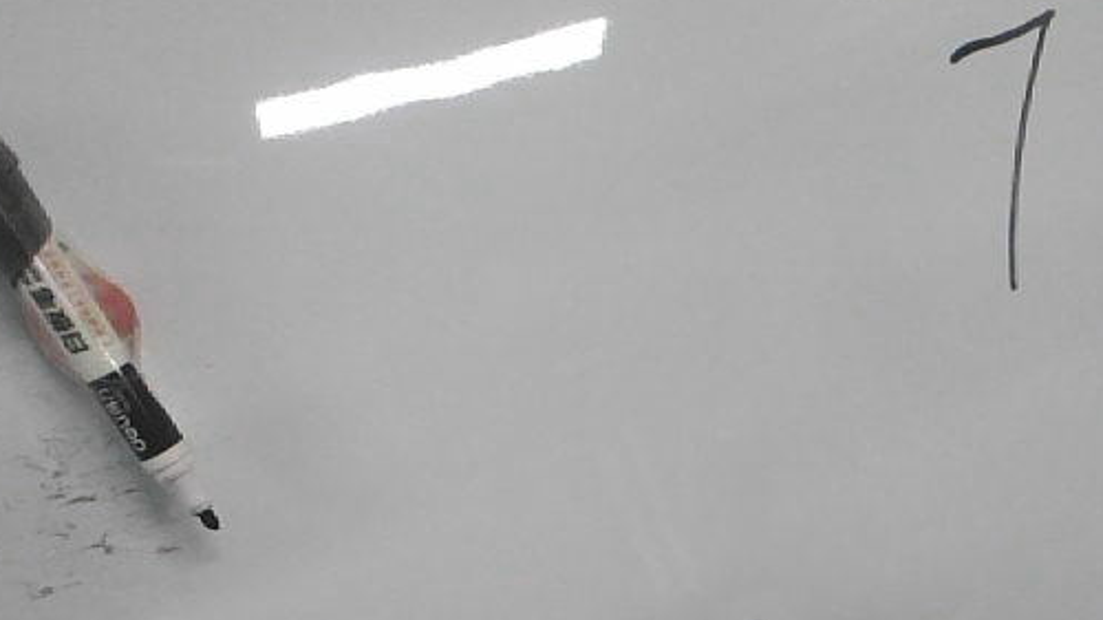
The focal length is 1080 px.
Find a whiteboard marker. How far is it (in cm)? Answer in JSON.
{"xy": [78, 314], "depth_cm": 31.2}
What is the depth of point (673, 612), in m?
0.43
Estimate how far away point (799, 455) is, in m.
0.43
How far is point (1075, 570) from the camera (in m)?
0.48
